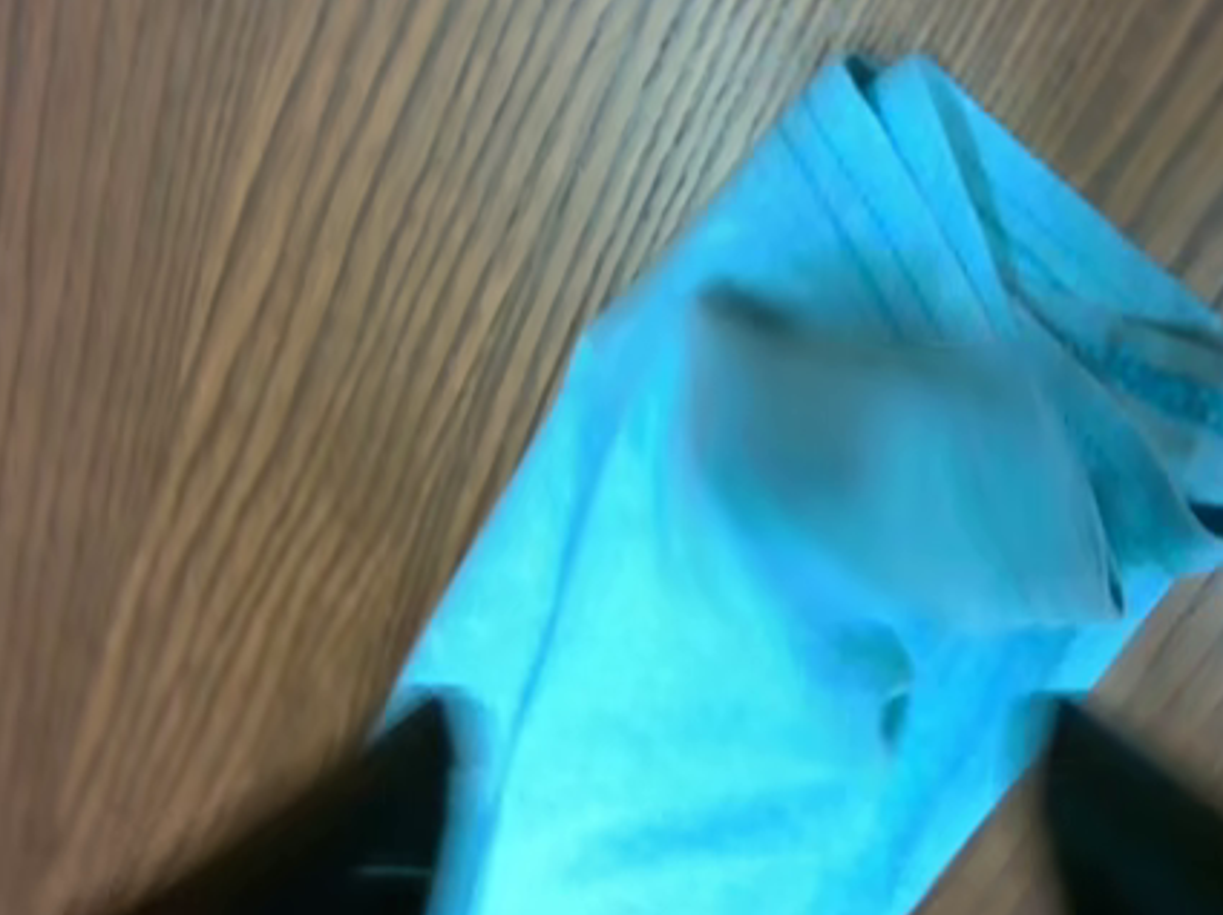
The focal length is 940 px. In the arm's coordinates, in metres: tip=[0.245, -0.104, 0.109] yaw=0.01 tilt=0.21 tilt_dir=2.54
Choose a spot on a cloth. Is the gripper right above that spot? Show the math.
Cloth: at (916, 430)
Spot straight below the gripper: (833, 418)
Error right in the image ≈ 0.017 m
Error up in the image ≈ -0.002 m
Image right, in the arm's axes = (cos(yaw), sin(yaw)) = (cos(0.01), sin(0.01)) = (1.000, 0.010)
Image up, in the arm's axes = (-sin(yaw), cos(yaw)) = (-0.010, 1.000)
Move = error right × image right + error up × image up = 0.017 × (1.000, 0.010) + (-0.002) × (-0.010, 1.000) = (0.017, -0.002) m
Target = tip + move = (0.245, -0.104) + (0.017, -0.002) = (0.262, -0.106) m
Length of the move = √(0.017² + (-0.002)²) = 0.017 m
Lined up (within 0.02 m)? 0.017 < 0.02, so yes
